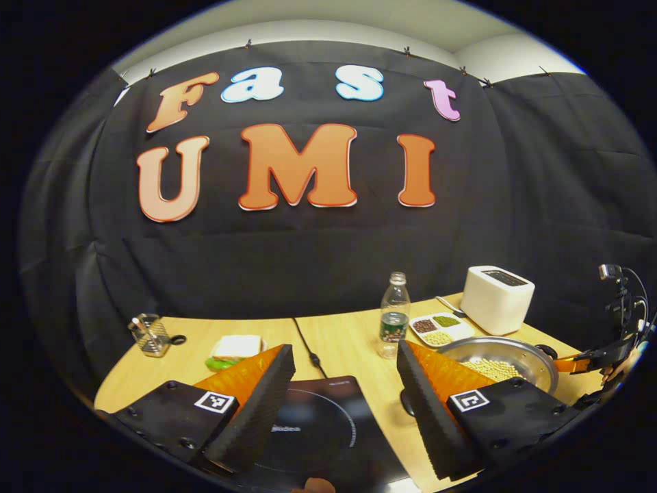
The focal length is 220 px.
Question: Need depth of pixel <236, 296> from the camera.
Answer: Maybe 61.9 cm.

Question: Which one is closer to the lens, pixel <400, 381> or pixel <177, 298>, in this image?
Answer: Pixel <400, 381>, it seems.

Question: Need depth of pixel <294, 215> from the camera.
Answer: Somewhere near 60.4 cm.

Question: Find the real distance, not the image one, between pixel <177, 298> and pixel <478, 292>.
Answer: My estimate is 91.8 cm.

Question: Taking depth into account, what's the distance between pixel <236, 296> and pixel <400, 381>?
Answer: Straight line: 52.5 cm.

